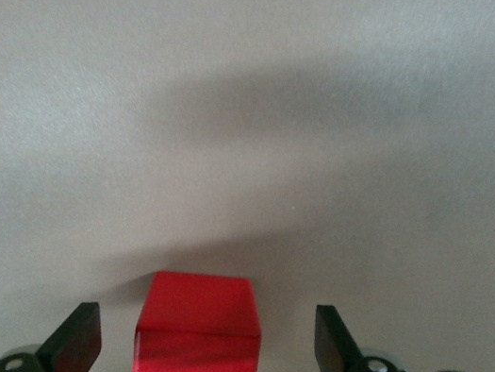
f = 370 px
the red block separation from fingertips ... 2cm
